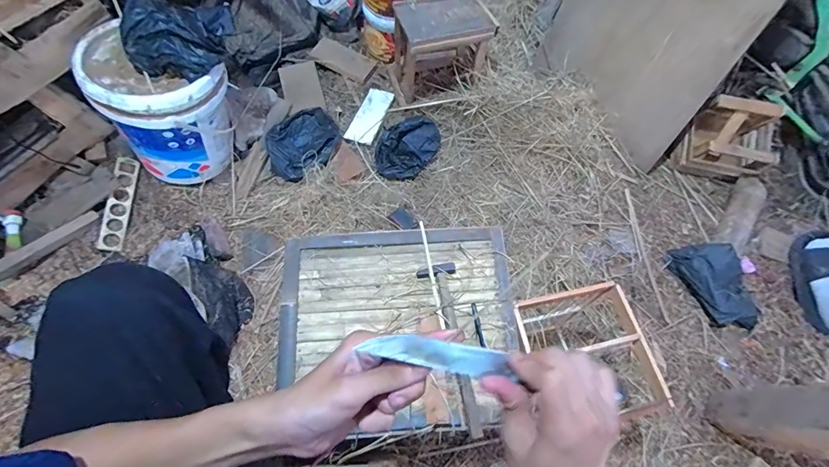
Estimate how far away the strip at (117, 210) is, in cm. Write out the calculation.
Opposite edges: (130, 157), (107, 251)
Physical size ≈ 26.8 cm
Size in pixels = √((130 − 107)² + (251 − 157)²) = 97 px
Focal length ≈ 390 px
Depth = focal length × physical size / size in pixels = 390 × 26.8 / 97 = 107.8 cm
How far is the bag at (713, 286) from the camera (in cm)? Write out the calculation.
Opposite edges: (667, 252), (756, 324)
Physical size ≈ 30.6 cm
Size in pixels = √((756 − 667)² + (324 − 252)²) = 114 px
Depth = focal length × physical size / size in pixels = 390 × 30.6 / 114 = 104.7 cm
